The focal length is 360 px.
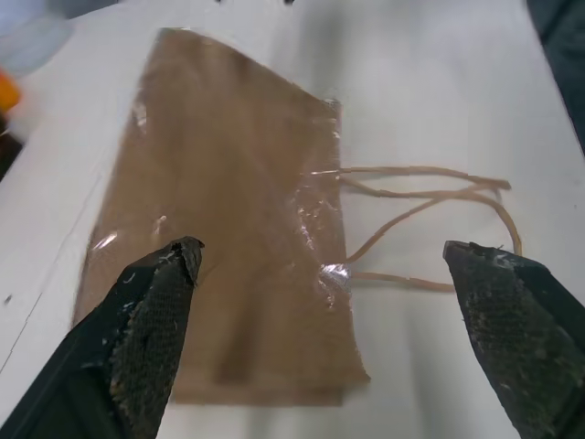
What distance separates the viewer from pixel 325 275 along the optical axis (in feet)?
0.603

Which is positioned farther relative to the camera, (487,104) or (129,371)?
(487,104)

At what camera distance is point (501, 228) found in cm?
19.3

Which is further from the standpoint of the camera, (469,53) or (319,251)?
(469,53)

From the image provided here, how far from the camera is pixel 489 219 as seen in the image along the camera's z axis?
197 mm

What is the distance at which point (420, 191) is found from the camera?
0.219 meters

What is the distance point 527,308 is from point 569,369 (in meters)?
0.012

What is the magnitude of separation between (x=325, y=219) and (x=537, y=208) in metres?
0.114

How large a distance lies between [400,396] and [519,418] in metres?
0.101

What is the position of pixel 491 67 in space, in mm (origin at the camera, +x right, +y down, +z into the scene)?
(141, -110, 256)

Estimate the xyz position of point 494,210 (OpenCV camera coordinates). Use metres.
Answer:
(0.111, -0.006, 0.199)

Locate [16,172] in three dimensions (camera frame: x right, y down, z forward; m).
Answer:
(-0.324, -0.057, 0.414)

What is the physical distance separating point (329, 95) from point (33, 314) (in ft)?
0.951

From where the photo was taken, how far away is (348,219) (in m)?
0.220

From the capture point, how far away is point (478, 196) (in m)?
0.206

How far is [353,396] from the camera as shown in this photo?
0.552 feet

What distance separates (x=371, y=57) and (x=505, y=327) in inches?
10.97

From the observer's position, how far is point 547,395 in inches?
2.45

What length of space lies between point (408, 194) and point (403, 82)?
10.6 cm

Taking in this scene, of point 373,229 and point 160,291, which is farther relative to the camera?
point 373,229

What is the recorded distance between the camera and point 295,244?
18.5 cm

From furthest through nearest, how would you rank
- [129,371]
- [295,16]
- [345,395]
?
1. [295,16]
2. [345,395]
3. [129,371]

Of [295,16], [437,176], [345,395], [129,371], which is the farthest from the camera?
[295,16]
